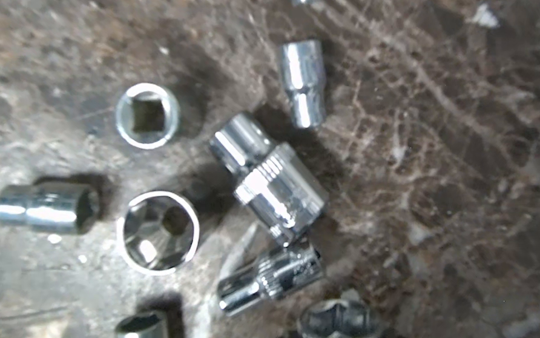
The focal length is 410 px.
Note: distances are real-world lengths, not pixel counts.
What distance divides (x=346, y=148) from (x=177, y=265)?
4.7 centimetres

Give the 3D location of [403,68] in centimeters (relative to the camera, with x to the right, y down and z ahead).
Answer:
(3.5, -2.4, 10.0)

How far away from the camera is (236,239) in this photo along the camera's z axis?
11.0 cm

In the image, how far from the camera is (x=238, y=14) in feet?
0.338

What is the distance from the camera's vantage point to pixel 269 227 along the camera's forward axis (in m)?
0.095

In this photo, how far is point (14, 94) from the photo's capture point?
111 millimetres

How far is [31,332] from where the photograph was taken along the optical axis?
118 mm

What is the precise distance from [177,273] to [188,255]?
23mm

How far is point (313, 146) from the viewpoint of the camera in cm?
10.5

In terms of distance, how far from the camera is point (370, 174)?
10.4 centimetres

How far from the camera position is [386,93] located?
0.332ft

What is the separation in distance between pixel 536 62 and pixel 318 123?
60mm

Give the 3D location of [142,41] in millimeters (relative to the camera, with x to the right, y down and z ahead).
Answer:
(-31, -30, 106)

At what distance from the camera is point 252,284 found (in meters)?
0.103

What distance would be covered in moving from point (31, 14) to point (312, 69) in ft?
0.235

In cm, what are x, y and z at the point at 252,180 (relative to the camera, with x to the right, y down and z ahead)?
(-0.3, 0.2, 9.2)

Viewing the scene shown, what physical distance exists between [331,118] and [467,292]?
56 millimetres

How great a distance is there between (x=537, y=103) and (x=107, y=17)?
0.370 ft
